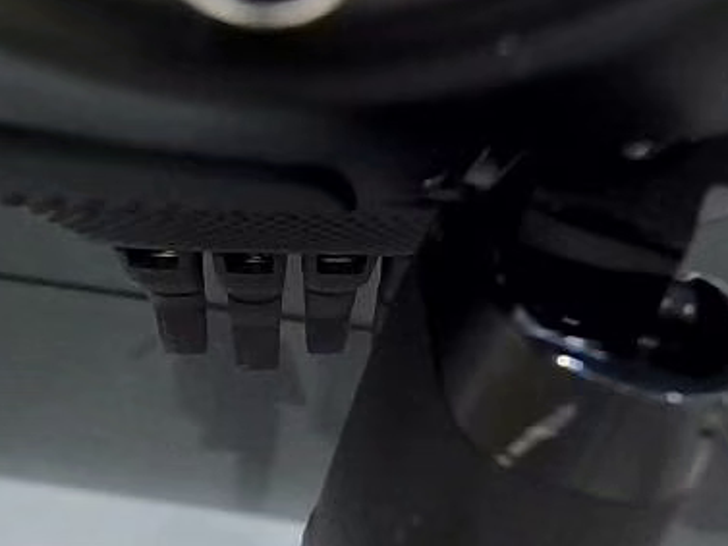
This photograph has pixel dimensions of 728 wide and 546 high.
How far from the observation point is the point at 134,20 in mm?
51

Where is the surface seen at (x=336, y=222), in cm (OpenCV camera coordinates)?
(-0.3, -0.6, 7.4)

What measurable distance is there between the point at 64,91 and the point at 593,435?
2.28 inches

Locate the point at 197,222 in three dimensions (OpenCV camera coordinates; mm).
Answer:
(-22, -6, 77)

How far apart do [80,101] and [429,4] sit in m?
0.032

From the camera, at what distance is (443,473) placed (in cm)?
6.0

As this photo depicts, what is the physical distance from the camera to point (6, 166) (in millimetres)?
61

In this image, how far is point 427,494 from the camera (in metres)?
0.061

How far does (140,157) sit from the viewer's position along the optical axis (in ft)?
0.202

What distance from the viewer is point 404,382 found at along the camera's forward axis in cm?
6.4

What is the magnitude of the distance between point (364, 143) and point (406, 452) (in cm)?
3.3

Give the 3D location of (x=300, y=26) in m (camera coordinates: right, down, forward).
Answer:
(-0.005, -0.020, 0.051)

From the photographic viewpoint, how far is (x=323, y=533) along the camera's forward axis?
76 millimetres

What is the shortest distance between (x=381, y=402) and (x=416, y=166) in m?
0.026

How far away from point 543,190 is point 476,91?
0.47 inches

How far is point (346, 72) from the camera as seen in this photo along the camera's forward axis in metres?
0.054

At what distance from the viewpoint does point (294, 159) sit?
6.2 centimetres
